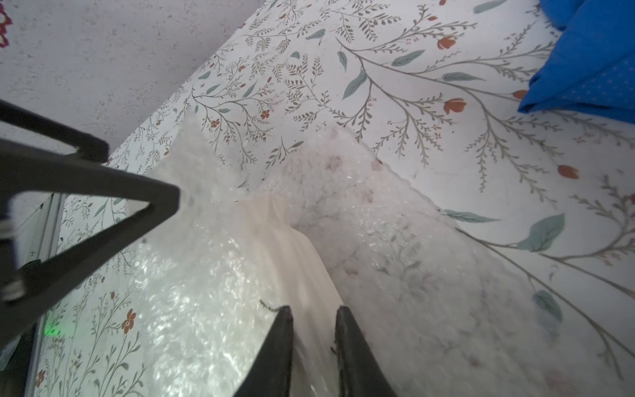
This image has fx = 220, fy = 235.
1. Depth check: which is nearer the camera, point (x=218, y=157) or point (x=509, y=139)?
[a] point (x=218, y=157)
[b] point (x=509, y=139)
b
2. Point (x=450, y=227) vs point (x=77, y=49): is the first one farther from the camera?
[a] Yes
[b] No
b
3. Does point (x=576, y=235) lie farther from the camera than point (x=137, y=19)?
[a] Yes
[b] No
b
